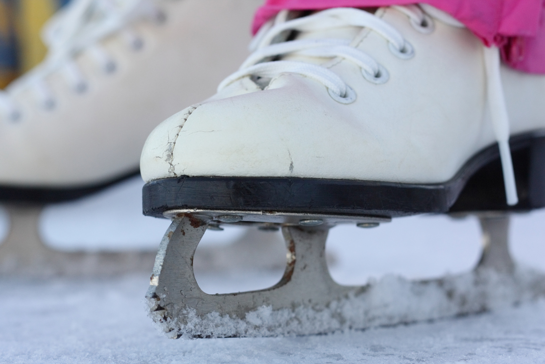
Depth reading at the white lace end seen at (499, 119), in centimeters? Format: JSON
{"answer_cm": 39}

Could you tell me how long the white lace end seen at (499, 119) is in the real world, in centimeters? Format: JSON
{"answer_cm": 7}

